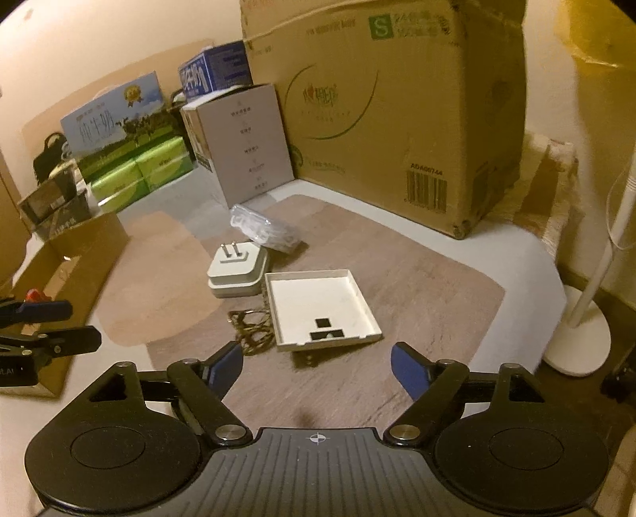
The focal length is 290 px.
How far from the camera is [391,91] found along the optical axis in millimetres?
262

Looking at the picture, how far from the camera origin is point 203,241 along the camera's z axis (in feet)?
1.33

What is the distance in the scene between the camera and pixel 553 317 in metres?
0.26

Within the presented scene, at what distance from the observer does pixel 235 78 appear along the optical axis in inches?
18.20

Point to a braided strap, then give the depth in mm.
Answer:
(253,332), 260 mm

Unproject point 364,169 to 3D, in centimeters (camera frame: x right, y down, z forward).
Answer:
(6.2, -13.8, 36.9)

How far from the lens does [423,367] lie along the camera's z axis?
0.321ft

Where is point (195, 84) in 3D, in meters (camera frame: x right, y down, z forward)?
(-0.260, -0.408, 0.502)

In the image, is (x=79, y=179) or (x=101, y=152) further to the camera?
(x=79, y=179)

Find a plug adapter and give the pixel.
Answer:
(237, 272)

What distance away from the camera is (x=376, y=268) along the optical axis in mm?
305

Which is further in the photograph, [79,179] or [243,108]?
[79,179]

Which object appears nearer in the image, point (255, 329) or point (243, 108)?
point (255, 329)

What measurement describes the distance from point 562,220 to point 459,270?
0.21 metres

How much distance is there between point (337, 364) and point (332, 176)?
0.30 meters

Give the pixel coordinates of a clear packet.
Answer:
(264, 230)

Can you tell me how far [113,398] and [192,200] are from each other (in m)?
0.52

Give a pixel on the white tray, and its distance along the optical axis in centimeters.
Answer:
(320,308), 26.3 centimeters

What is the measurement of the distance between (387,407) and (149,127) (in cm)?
77.4

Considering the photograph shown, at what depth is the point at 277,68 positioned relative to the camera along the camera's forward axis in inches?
14.63

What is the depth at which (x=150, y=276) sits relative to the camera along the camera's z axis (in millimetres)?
367
